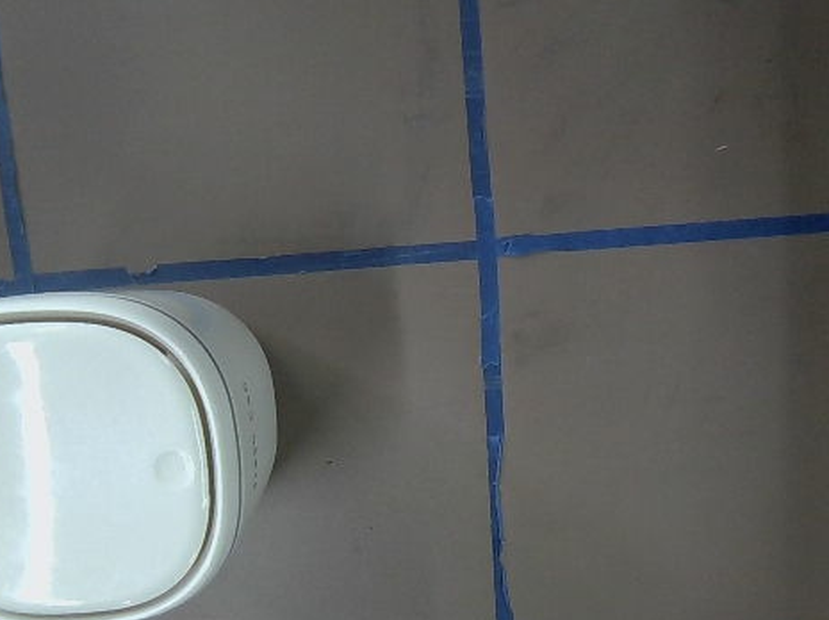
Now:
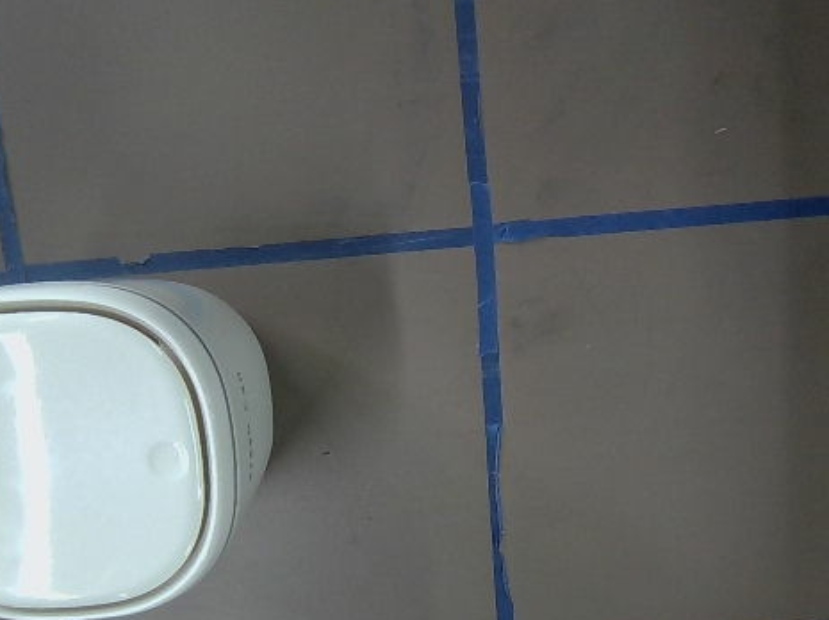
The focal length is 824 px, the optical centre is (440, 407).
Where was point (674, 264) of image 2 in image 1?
[675, 279]
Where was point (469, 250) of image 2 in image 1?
[473, 263]
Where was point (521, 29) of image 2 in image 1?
[526, 46]
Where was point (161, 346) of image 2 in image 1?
[168, 356]
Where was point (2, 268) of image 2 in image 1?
[12, 277]
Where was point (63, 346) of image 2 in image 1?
[72, 356]
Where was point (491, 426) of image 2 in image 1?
[492, 437]
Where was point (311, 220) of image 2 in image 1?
[316, 232]
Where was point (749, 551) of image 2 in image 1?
[748, 564]
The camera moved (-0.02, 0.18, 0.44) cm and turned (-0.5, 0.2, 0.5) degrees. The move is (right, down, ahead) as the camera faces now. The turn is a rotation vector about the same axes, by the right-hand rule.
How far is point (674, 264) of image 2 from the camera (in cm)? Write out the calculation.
Same point in image 1: (675, 279)
Lens distortion: small
With the camera's turn undone = (675, 279) rotated by (0.5, -0.2, -0.5) degrees = (671, 270)
Disparity in y = 270 - 264 = 6 px, too small to triangulate
Depth by eye ~ 42.9 cm
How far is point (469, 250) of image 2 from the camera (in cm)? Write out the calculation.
Same point in image 1: (473, 263)
Lens distortion: small
With the camera's turn undone = (473, 263) rotated by (0.5, -0.2, -0.5) degrees = (469, 255)
Disparity in y = 255 - 250 = 5 px, too small to triangulate
Depth by eye ~ 42.5 cm
